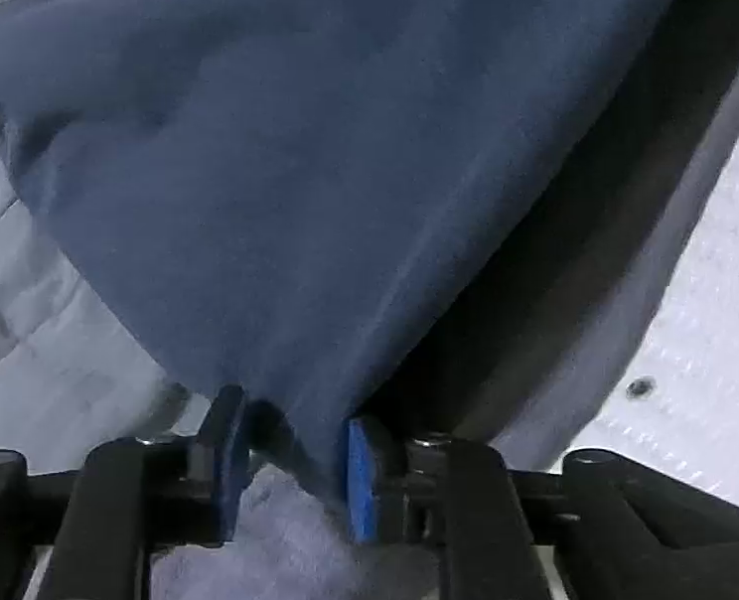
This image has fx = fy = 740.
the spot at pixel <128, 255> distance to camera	21 cm
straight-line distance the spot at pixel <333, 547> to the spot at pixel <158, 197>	12 cm
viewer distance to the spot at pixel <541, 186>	16 cm
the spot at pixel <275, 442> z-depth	16 cm
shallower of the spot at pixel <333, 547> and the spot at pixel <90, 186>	The spot at pixel <333, 547>
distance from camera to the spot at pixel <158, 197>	21 cm
